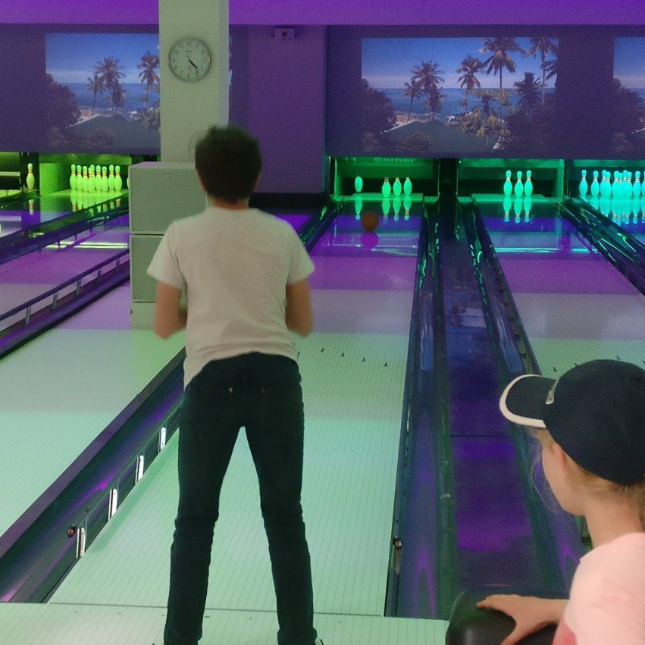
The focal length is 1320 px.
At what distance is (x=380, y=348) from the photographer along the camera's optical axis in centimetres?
675

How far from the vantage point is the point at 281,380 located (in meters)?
2.72

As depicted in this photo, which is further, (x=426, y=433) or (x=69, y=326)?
(x=69, y=326)

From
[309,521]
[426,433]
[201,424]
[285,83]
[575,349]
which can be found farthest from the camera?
[285,83]

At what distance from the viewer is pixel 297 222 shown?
41.9ft

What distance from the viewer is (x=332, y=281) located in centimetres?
923

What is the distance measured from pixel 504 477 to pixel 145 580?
1711 mm

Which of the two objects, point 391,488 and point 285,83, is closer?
point 391,488

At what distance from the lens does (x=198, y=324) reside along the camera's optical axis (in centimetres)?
269

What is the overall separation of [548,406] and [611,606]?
238 millimetres

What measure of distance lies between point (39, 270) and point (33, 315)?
1957mm

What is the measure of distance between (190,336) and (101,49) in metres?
12.4

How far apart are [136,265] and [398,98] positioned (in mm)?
7775

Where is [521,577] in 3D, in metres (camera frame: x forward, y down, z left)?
(3.81, 0.73, -0.57)

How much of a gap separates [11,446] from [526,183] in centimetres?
1109

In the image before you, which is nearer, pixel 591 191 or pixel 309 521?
pixel 309 521

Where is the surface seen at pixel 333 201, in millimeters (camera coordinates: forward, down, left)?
(14769, -1342, -122)

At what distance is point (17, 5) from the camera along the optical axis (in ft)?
42.7

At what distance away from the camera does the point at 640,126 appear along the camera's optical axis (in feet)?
47.6

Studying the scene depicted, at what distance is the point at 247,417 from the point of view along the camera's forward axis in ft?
8.91

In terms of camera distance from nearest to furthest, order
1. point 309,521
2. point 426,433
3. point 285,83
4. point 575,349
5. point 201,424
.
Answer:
point 201,424 → point 309,521 → point 426,433 → point 575,349 → point 285,83

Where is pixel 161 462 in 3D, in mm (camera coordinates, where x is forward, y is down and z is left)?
(4740, 506, 580)

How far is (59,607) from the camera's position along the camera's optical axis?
322cm
